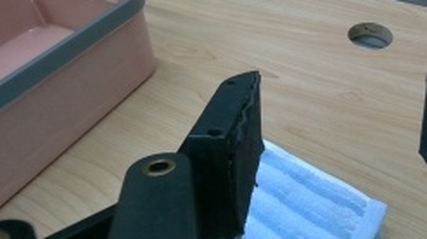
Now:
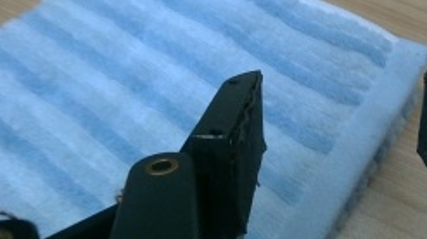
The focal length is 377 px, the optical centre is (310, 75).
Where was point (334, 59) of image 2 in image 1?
[334, 211]
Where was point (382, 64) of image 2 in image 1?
[361, 215]
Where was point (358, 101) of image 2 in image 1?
[348, 236]
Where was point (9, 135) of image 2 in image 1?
out of view
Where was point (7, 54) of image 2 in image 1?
hidden
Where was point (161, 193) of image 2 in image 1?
on the gripper
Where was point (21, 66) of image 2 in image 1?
hidden
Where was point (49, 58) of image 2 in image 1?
hidden
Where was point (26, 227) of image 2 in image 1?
on the gripper
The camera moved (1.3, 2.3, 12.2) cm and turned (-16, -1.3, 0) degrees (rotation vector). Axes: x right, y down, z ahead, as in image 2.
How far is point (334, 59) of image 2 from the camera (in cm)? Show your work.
Same point in image 1: (334, 211)
Lens distortion: small
Without the rotation = (334, 211) rotated by (16, 1.3, 0) degrees = (341, 100)
Disparity in y = 100 − 59 = 41 px
Pixels from centre = 100 − 75 = 25 px
Depth = (focal length × move down − pixels from centre × move ahead) / disparity = (377 × 2.3 − 25 × 12.2) / 41 = (867.1 − 305) / 41 = 562.1 / 41 = 13.7 cm
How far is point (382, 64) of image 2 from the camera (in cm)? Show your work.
Same point in image 1: (361, 215)
Lens distortion: small
Without the rotation = (361, 215) rotated by (16, 1.3, 0) degrees = (366, 104)
Disparity in y = 104 − 64 = 40 px
Pixels from centre = 104 − 75 = 29 px
Depth = (focal length × move down − pixels from centre × move ahead) / disparity = (377 × 2.3 − 29 × 12.2) / 40 = (867.1 − 353.8) / 40 = 513.3 / 40 = 12.8 cm
